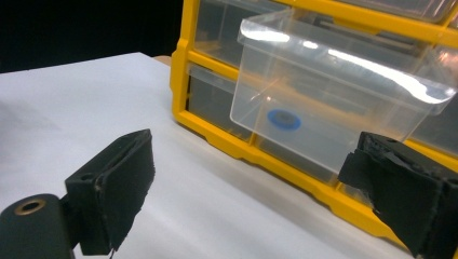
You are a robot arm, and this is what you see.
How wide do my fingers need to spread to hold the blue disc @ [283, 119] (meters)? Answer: 0.015 meters
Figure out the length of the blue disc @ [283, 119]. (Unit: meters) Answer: 0.026 meters
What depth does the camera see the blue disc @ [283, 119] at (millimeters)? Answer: 178 millimeters
